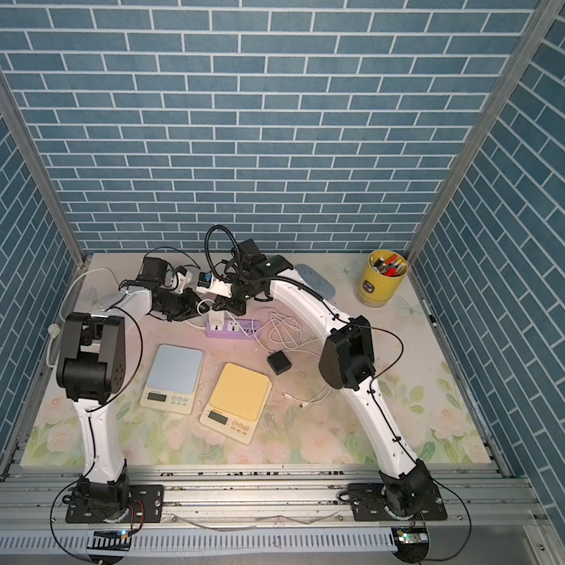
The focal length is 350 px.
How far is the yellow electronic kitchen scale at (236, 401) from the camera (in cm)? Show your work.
Real size: about 17.7 cm
Edge pixels: (223, 434), (250, 368)
Apparent size = sqrt((250 - 223)^2 + (434 - 368)^2) = 71 px
Depth = focal length * real size / apparent size = 350 * 17.7 / 71 = 87.3 cm
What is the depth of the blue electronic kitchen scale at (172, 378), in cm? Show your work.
Real size: about 17.1 cm
Edge pixels: (165, 411), (178, 346)
Apparent size = sqrt((178 - 165)^2 + (411 - 346)^2) = 66 px
Depth = focal length * real size / apparent size = 350 * 17.1 / 66 = 90.7 cm
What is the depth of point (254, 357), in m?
0.98
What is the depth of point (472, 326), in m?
0.96
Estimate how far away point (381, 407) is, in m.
0.66
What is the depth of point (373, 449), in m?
0.69
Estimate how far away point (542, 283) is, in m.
0.74
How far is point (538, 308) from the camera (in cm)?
75.2
